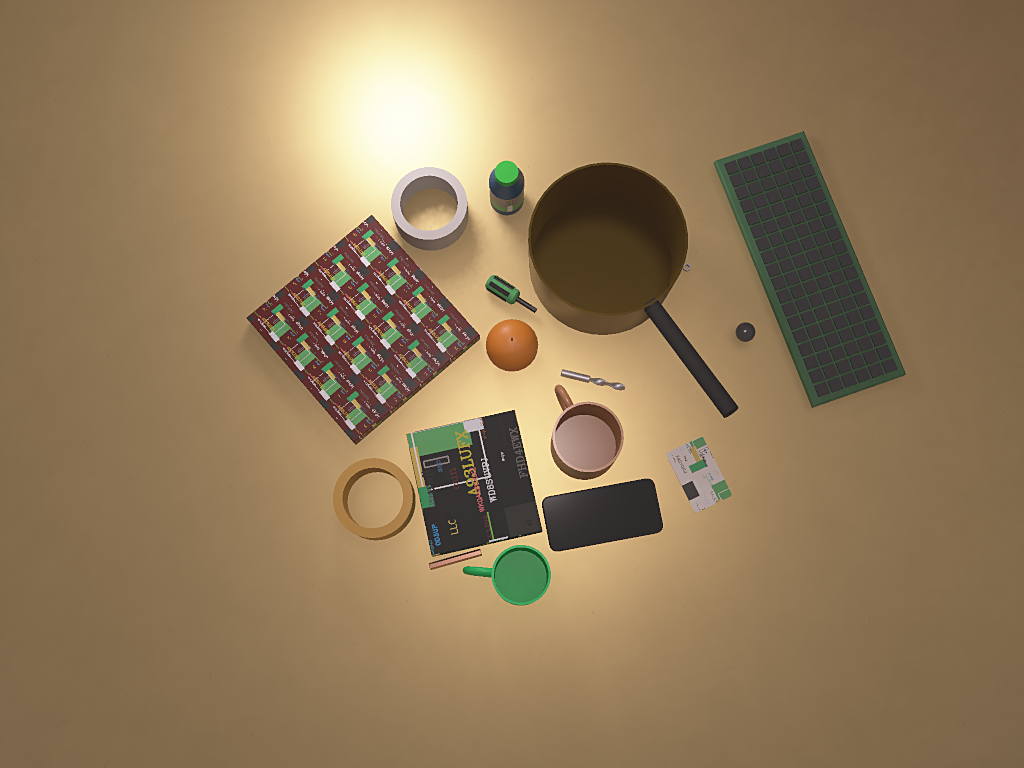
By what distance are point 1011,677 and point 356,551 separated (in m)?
0.842

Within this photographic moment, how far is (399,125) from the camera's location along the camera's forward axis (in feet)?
5.418

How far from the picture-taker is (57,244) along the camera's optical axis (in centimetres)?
161.9

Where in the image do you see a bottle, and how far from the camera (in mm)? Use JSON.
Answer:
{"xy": [506, 188], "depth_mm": 1544}

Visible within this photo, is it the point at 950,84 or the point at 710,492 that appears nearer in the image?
the point at 710,492

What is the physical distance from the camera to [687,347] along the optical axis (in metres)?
1.461

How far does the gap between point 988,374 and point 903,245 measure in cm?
20.4

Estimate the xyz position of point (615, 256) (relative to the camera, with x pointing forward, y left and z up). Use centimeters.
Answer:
(161.2, -13.9, 17.1)

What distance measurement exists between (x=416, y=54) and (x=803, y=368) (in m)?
0.682

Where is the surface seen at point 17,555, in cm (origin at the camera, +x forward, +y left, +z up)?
(154.0, 63.3, -22.0)

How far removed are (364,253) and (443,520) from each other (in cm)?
36.8

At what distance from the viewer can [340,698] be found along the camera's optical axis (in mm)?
1507

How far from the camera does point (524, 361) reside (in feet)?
5.051

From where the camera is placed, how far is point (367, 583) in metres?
1.534

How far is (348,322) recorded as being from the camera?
1573 millimetres

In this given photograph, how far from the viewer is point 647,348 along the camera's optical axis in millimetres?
1592

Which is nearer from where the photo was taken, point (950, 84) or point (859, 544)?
point (859, 544)
